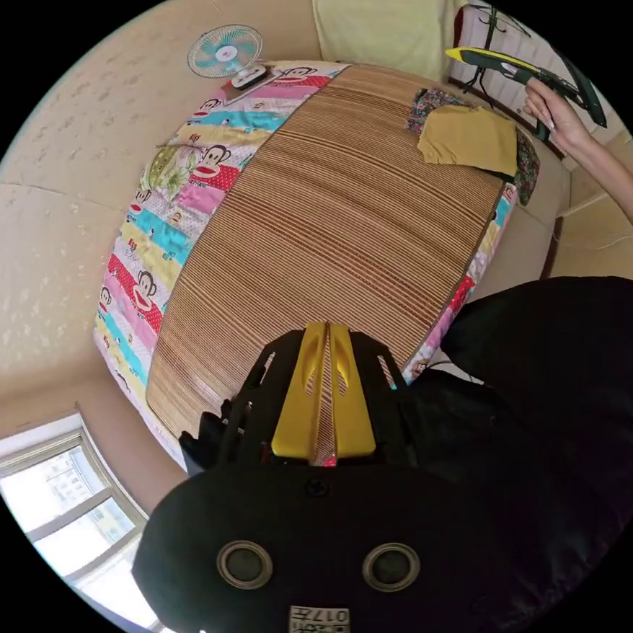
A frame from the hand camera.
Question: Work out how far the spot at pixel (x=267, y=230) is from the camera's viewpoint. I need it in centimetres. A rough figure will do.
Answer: 65cm

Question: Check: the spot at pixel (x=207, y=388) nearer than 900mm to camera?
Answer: yes

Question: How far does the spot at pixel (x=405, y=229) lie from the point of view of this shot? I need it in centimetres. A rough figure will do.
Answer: 54cm

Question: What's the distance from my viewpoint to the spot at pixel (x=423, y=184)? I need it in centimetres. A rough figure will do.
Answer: 52cm

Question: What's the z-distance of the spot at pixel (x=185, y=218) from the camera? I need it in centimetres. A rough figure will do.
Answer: 75cm

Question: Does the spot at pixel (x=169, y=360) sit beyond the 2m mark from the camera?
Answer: no

